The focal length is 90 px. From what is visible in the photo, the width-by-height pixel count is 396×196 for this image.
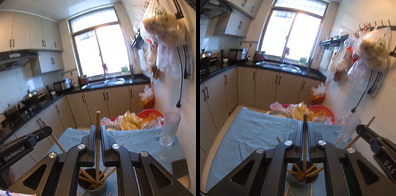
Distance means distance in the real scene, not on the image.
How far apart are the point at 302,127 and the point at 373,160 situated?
617 mm

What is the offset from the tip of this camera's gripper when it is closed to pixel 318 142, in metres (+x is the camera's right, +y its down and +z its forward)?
(0.008, 0.001, -0.055)

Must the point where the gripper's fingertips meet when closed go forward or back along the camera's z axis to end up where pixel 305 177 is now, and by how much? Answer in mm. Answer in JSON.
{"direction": "forward", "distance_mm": 60}

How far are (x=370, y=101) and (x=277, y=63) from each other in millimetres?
1603

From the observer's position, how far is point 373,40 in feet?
1.033

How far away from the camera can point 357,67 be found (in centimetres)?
53.7

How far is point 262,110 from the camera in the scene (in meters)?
1.547

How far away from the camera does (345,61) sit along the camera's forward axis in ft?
2.521

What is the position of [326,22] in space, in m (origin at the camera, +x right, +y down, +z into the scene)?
(0.540, -1.531, 1.354)

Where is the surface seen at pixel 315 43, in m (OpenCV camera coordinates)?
(0.333, -1.070, 1.578)

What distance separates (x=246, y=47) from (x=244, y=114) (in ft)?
5.609

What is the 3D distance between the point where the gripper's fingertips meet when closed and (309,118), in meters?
0.747

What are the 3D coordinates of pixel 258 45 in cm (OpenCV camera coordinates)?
(-82.1, -104.8, 154.0)

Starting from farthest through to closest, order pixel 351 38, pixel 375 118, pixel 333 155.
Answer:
1. pixel 351 38
2. pixel 375 118
3. pixel 333 155

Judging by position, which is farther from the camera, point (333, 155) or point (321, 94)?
point (321, 94)

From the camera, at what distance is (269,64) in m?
1.452

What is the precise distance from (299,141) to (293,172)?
0.185 meters

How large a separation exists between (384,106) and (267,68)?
137.9 cm

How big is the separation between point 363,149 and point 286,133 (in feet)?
1.763

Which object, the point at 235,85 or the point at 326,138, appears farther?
the point at 235,85

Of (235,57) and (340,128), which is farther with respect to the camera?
(235,57)

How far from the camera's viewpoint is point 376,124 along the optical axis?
1.343 feet

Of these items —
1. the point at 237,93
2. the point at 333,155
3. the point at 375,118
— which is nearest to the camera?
the point at 333,155

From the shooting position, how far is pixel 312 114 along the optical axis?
0.903m

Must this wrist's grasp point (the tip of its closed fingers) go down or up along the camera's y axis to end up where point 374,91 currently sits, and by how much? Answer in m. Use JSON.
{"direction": "up", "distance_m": 0.089}

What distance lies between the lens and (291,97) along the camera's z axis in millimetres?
1481

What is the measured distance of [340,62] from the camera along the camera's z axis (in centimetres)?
79.8
